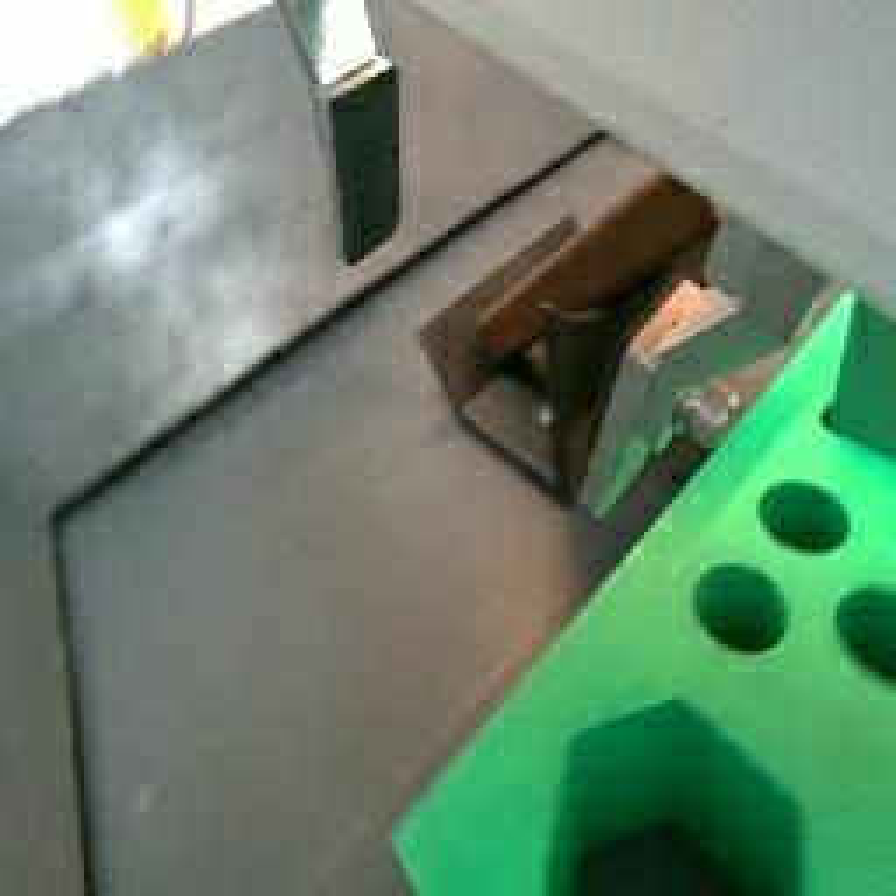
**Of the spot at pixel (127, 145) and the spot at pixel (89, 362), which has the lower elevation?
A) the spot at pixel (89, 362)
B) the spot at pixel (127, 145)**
A) the spot at pixel (89, 362)

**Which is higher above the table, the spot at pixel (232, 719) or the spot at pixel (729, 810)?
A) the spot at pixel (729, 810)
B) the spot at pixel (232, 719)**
A) the spot at pixel (729, 810)

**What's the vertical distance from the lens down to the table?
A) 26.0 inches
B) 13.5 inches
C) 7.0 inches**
C) 7.0 inches

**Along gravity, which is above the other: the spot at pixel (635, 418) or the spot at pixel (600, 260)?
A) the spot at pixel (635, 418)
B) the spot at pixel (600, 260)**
A) the spot at pixel (635, 418)

